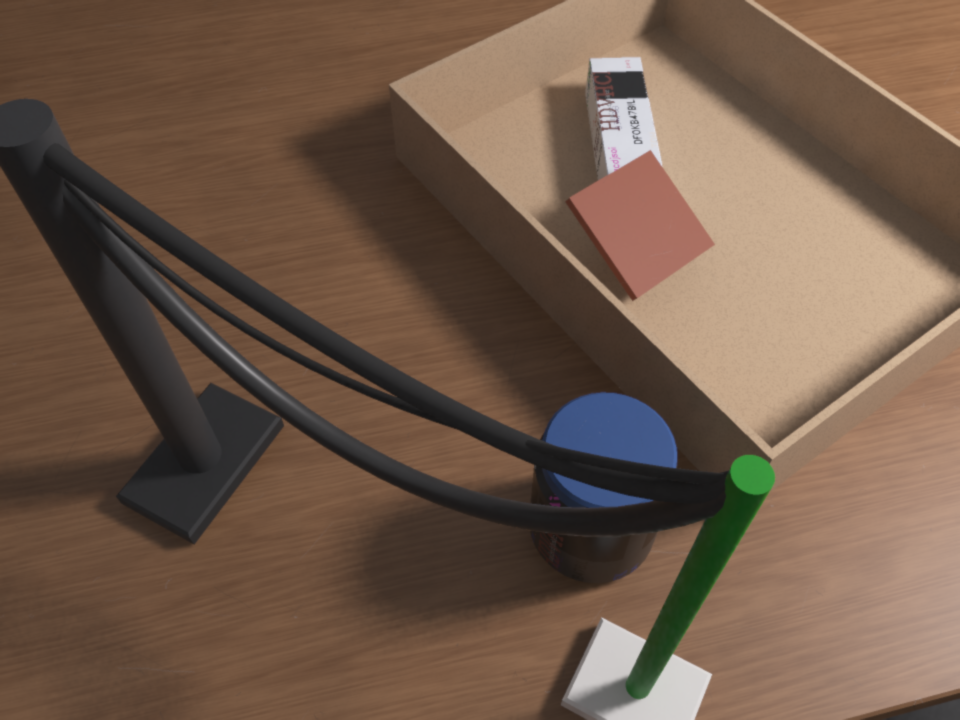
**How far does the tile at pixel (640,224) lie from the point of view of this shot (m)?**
0.647 m

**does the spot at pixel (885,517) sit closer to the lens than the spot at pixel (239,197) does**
Yes

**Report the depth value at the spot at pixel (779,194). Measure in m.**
0.733 m

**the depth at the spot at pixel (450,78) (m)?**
0.730 m

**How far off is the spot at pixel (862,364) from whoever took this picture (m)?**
0.642 m

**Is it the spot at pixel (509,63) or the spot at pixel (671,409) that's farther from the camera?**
The spot at pixel (509,63)

